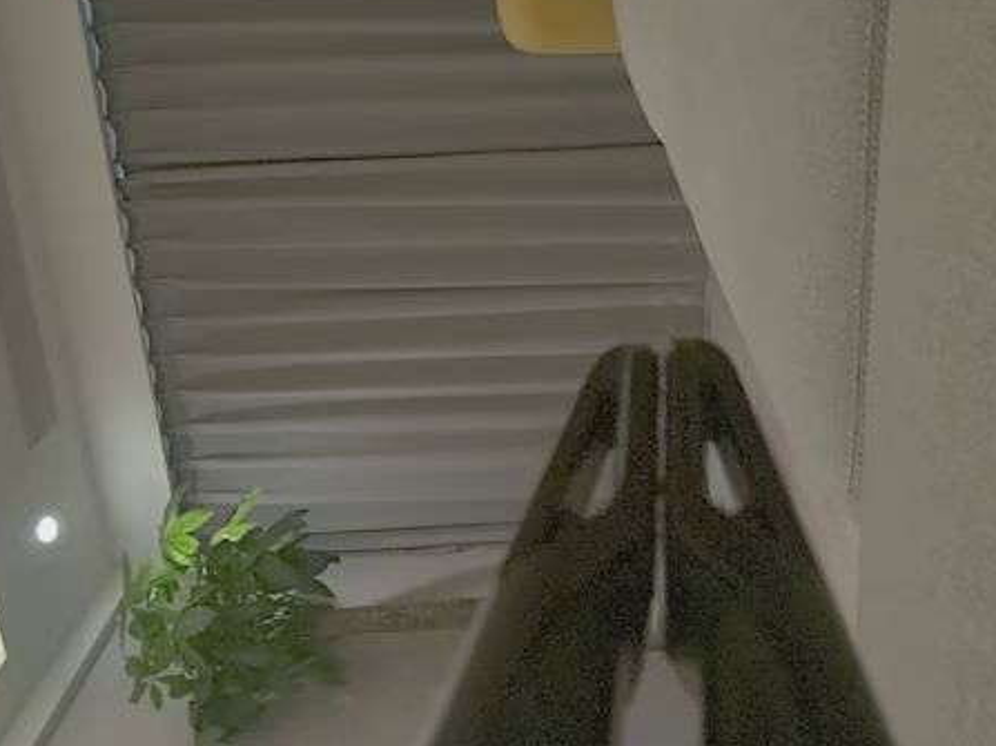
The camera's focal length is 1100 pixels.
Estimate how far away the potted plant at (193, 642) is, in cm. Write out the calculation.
Real span ≈ 68.7 cm
Edges: (129, 699), (307, 543)
Apparent span = √((307 − 129)² + (699 − 543)²) = 237 px
Distance = focal length × real span / apparent span = 1100 × 68.7 / 237 = 318.9 cm
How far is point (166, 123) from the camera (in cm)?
368.2
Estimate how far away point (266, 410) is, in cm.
404.2
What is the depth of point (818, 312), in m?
0.65
